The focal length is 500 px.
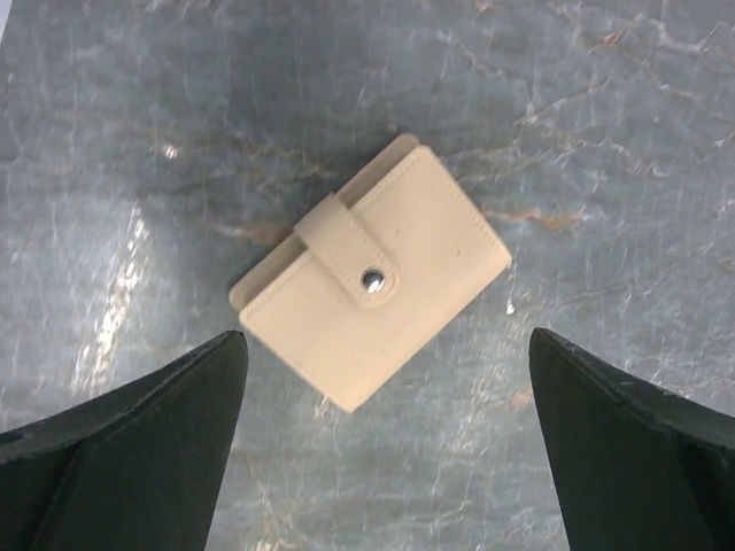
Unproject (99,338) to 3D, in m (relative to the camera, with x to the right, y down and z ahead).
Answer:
(-0.107, 0.025, 0.203)

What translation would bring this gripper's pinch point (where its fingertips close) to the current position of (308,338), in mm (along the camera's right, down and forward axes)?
(-30, 7, 60)

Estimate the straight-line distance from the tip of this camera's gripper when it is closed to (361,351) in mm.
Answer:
70

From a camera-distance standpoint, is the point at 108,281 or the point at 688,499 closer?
the point at 688,499

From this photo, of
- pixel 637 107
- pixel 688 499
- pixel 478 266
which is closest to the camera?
pixel 688 499

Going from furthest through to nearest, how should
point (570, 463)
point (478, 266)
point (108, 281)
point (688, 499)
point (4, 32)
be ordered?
1. point (478, 266)
2. point (108, 281)
3. point (4, 32)
4. point (570, 463)
5. point (688, 499)

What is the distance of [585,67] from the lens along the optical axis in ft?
0.744

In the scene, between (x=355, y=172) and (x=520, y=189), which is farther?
(x=520, y=189)

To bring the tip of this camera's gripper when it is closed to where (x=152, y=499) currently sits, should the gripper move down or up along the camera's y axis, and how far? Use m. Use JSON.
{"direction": "down", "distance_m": 0.021}

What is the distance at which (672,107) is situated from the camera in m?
0.247

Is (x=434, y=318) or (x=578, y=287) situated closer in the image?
(x=434, y=318)

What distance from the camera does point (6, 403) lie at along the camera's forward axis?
0.201 metres

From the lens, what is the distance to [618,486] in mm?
87

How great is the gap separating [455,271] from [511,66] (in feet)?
0.311

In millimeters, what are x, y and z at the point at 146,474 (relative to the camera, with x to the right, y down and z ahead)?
(-39, 35, 89)

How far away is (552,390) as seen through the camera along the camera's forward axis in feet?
0.400

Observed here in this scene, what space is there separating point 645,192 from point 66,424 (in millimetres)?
273

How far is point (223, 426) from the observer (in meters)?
0.128

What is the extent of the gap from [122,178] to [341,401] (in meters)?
0.127

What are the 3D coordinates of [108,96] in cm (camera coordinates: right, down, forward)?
(-9.2, -6.3, 18.0)

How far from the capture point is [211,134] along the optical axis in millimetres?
193

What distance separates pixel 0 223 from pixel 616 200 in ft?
0.890

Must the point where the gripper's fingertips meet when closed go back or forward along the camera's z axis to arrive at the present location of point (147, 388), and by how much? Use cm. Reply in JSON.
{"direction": "back", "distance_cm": 5.0}

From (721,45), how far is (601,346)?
170mm

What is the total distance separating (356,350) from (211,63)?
0.415ft

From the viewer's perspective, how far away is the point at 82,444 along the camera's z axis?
7.1cm

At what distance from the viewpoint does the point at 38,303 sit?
0.635 feet
